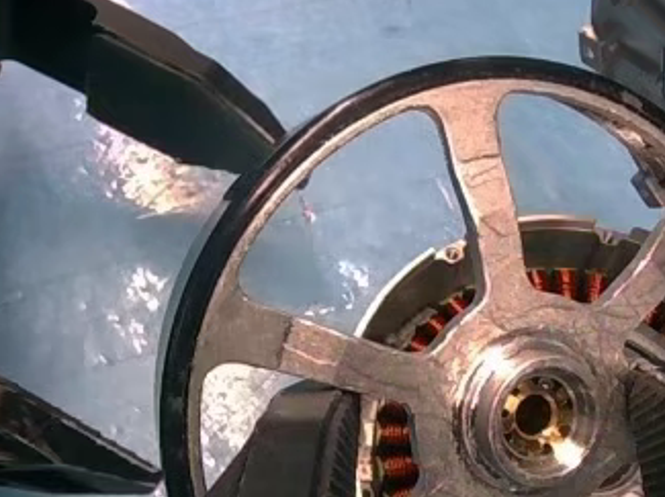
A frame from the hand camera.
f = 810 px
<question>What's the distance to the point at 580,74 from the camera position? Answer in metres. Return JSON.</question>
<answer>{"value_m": 0.098}</answer>
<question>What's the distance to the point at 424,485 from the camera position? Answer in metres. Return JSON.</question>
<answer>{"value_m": 0.095}</answer>
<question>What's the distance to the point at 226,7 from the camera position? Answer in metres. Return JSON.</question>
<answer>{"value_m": 0.256}</answer>
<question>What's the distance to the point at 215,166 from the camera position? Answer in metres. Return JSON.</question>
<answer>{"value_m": 0.186}</answer>
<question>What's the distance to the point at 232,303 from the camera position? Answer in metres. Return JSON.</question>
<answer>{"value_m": 0.092}</answer>
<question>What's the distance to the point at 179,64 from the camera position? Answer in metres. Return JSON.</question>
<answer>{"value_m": 0.173}</answer>
